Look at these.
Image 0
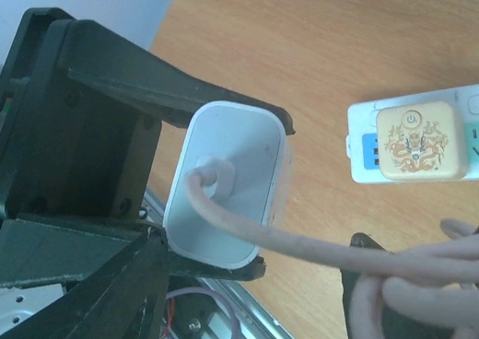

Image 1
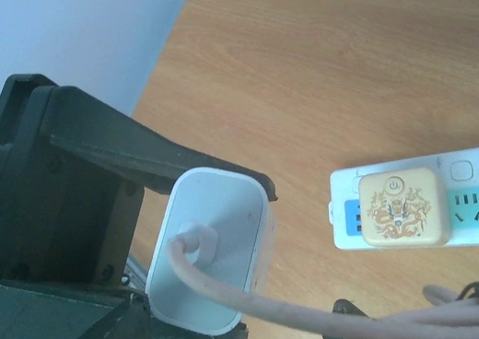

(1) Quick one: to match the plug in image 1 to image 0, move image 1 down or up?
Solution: Up
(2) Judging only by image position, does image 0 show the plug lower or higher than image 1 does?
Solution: Higher
